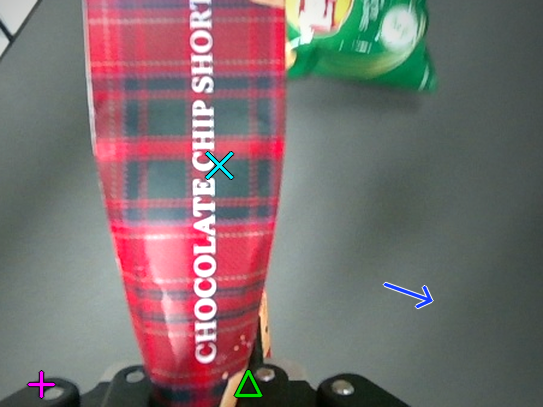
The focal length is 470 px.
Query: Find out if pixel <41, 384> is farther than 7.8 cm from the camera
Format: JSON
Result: {"estimate": true}
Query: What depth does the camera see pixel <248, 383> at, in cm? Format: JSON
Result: {"estimate_cm": 11.3}
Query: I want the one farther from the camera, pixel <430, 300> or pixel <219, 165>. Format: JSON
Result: {"estimate": "pixel <430, 300>"}
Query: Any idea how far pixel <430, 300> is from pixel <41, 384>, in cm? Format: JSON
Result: {"estimate_cm": 46.9}
